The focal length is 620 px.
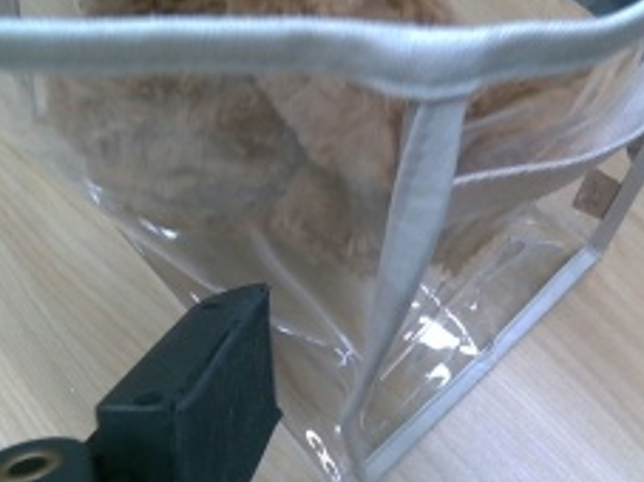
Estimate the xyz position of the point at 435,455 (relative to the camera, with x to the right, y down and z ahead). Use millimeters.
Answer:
(50, 95, 264)

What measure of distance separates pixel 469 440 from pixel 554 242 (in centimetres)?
12.8

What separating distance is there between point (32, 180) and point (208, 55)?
0.249 meters

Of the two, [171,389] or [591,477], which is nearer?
[171,389]

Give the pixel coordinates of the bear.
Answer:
[253, 94]

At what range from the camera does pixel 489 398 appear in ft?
0.922

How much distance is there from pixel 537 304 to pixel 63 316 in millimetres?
222

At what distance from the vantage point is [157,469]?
6.6 centimetres

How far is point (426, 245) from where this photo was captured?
12.0 centimetres

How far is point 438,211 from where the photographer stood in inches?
4.51

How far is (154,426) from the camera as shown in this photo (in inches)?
2.58

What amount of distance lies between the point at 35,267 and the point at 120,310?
42 millimetres

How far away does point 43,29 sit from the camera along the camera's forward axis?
0.336ft

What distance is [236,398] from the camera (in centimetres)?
8.1

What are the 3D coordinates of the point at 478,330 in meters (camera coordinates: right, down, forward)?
(0.078, 0.045, 0.298)

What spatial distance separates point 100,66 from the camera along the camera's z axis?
0.105m

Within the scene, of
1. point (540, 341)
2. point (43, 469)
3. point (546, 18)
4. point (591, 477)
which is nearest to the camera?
point (43, 469)
